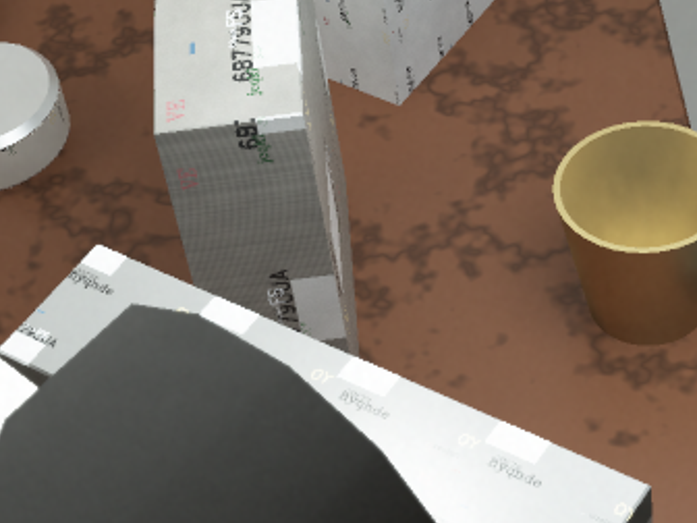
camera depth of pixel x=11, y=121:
112.6 cm
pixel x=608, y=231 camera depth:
104.0 cm
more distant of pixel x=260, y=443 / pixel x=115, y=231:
pixel x=115, y=231
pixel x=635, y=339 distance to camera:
101.8 cm
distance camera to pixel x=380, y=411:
64.6 cm
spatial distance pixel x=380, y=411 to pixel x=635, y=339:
39.2 cm
